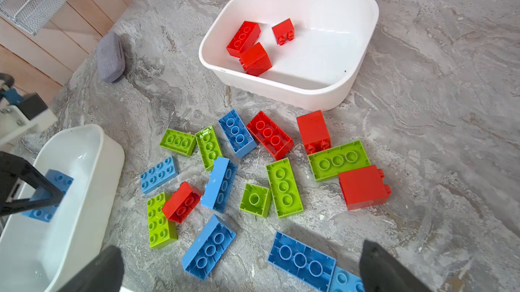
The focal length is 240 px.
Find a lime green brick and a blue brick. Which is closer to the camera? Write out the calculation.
Lime green brick: at (161, 227), depth ≈ 33.1 cm
Blue brick: at (205, 252), depth ≈ 28.5 cm
Comparison: 28.5 < 33.1
Closer: blue brick
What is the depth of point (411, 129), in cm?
28.3
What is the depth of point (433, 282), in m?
0.221
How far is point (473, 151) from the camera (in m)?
0.252
